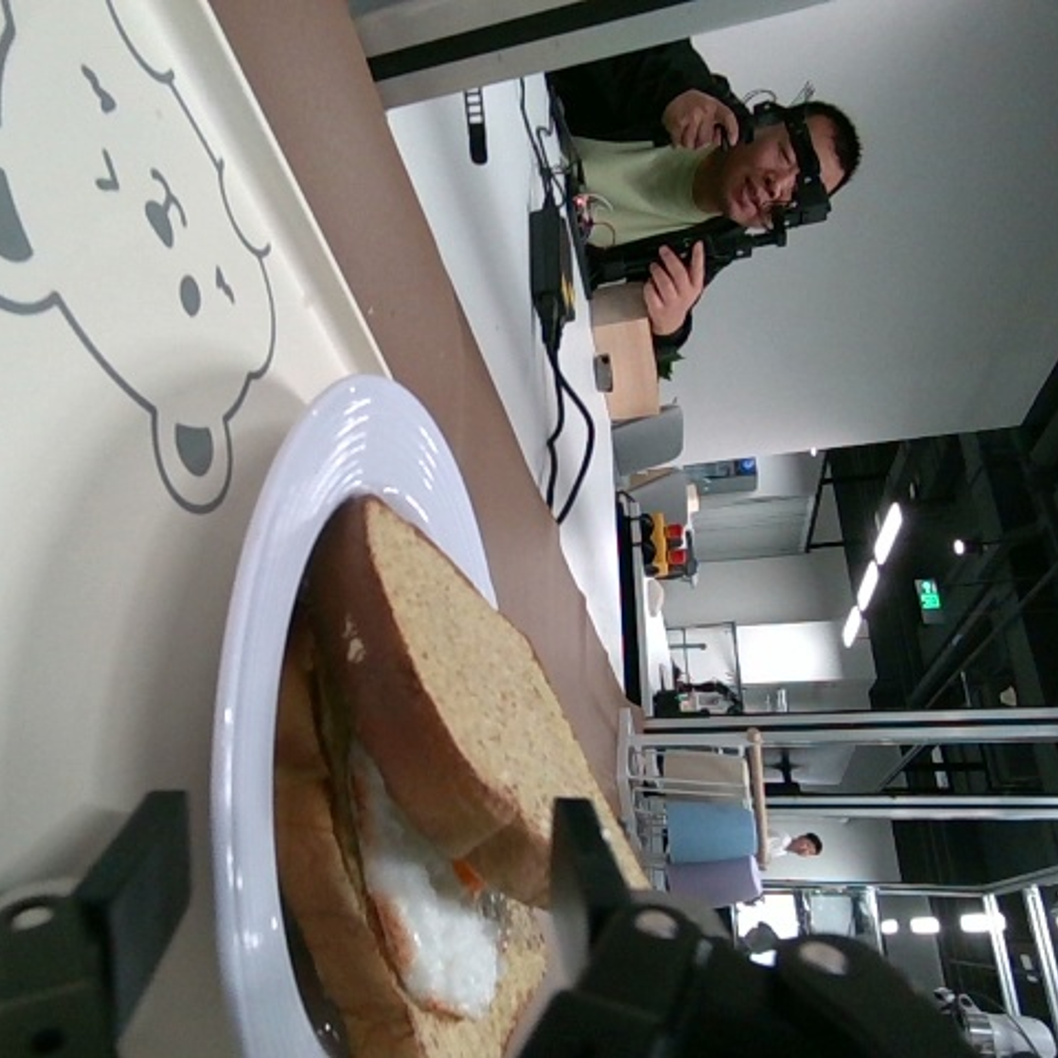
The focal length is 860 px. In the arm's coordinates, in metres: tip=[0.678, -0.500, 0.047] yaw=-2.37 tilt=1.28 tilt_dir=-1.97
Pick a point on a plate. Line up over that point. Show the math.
Plate: pixel (366, 439)
Where the gripper would land: (152, 859)
Error right in the image ≈ 0.037 m
Error up in the image ≈ 0.106 m
Image right, in the arm's axes = (cos(yaw), sin(yaw)) = (cos(-2.37), sin(-2.37)) = (-0.717, -0.697)
Image up, in the arm's axes = (-sin(yaw), cos(yaw)) = (0.697, -0.717)
Move = error right * image right + error up * image up = 0.037 * (-0.717, -0.697) + 0.106 * (0.697, -0.717) = (0.047, -0.102) m
Goal = tip + move = (0.678, -0.500) + (0.047, -0.102) = (0.725, -0.602) m
Length of the move = sqrt(0.047^2 + (-0.102)^2) = 0.112 m
Lined up before moving (within 0.02 m)? 0.112 >= 0.02, so no
